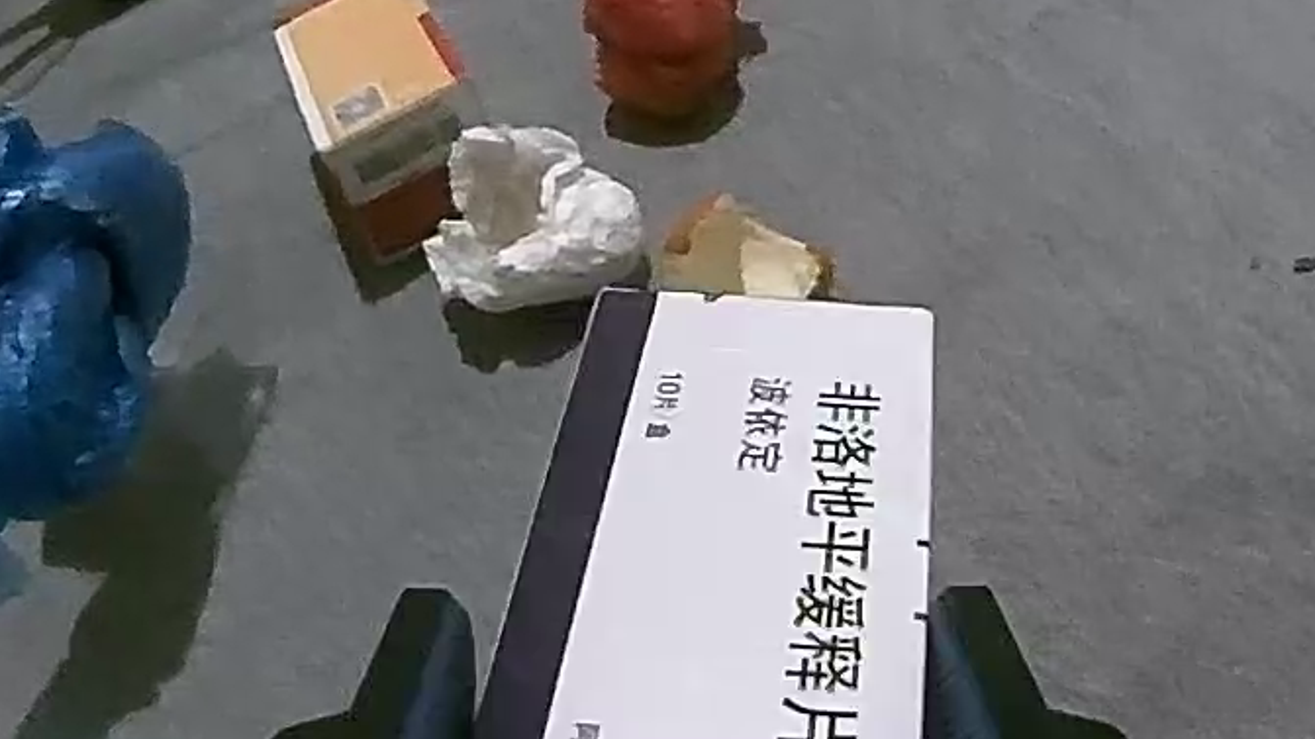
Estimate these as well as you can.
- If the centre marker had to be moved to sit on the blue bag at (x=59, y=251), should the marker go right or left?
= left
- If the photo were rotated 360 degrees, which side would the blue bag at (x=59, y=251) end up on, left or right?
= left
